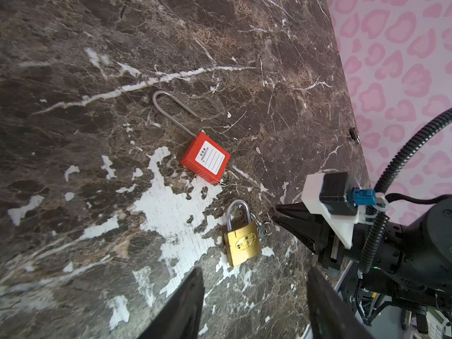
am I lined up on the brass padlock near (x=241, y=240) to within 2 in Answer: no
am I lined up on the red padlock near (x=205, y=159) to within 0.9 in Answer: no
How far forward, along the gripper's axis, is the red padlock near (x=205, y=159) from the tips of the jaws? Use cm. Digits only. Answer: 13.8
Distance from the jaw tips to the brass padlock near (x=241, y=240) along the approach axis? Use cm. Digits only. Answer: 11.3
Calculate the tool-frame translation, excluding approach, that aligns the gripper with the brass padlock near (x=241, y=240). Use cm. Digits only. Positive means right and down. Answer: (-1.3, 9.3)
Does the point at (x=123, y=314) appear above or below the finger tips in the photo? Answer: below
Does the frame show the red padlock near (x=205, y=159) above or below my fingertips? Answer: above
